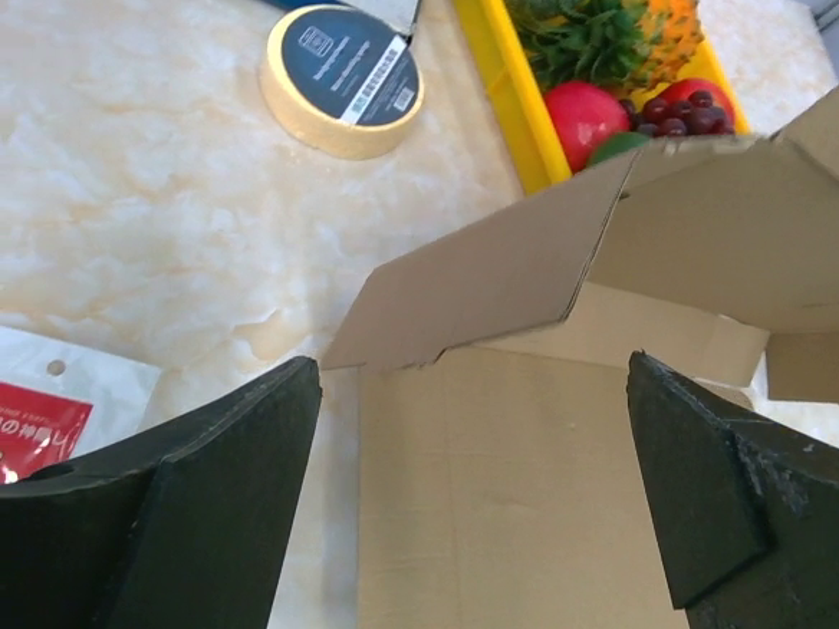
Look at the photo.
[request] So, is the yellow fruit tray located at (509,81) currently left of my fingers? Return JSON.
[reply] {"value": false}
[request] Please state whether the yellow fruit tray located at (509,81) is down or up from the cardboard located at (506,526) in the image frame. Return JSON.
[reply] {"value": "up"}
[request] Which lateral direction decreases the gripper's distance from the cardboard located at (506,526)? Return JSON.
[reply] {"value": "right"}
